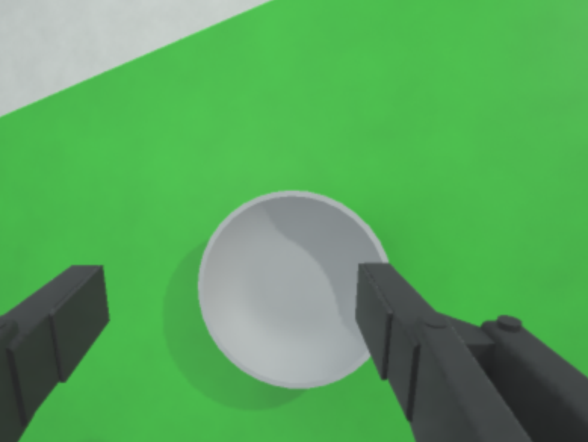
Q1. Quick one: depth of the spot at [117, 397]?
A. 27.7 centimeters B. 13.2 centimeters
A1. A.

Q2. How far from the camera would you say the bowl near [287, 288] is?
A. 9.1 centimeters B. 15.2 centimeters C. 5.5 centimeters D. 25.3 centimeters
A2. D.

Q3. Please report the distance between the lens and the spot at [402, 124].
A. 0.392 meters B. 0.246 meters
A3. B.

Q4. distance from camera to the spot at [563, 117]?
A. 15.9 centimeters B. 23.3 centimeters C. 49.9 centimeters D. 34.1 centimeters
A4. B.

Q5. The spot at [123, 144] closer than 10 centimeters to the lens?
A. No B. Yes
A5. A.

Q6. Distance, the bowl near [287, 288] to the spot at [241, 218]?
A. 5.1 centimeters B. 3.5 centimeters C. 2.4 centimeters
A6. A.

